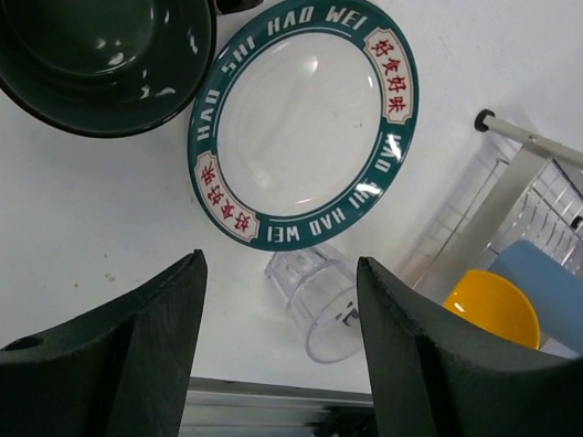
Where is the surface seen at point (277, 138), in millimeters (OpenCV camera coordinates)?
(-10, -61, 329)

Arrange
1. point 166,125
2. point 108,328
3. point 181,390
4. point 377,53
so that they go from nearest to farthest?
1. point 108,328
2. point 181,390
3. point 166,125
4. point 377,53

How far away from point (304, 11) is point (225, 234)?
164mm

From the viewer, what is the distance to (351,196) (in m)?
0.388

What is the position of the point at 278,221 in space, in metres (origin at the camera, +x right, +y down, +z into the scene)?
(-0.010, 0.002, 0.363)

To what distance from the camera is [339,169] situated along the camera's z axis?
37.5 centimetres

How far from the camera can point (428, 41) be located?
1.192ft

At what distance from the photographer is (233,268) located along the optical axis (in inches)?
14.95

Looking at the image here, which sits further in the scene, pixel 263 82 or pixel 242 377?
pixel 242 377

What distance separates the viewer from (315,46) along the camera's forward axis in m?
0.305

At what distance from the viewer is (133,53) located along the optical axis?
0.814 ft

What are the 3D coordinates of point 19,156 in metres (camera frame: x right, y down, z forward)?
(-0.160, -0.037, 0.254)

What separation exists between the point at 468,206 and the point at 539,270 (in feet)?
0.344

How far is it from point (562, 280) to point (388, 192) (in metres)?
0.225

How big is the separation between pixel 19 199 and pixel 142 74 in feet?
0.369

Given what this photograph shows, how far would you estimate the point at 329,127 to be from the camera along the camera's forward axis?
1.142 feet

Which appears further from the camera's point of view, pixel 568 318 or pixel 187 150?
pixel 568 318

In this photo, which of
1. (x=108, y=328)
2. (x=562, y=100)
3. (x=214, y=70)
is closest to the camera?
(x=108, y=328)

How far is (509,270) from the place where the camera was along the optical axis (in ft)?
1.618

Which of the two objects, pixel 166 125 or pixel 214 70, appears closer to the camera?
pixel 214 70

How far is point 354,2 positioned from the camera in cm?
28.6

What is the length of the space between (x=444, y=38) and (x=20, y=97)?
0.332 m

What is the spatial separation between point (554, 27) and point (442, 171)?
7.37 inches
